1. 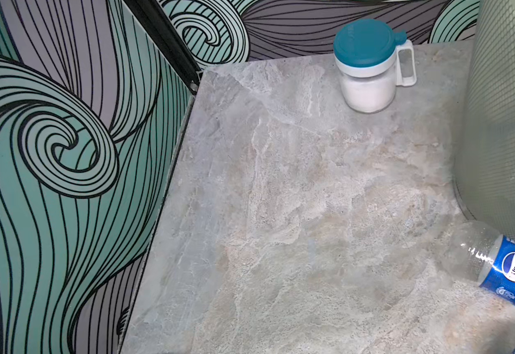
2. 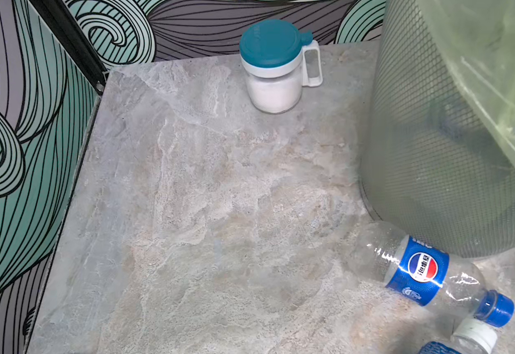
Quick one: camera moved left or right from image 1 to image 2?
Right.
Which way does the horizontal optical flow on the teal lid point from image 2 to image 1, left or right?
Right.
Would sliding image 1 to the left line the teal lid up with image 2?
Yes.
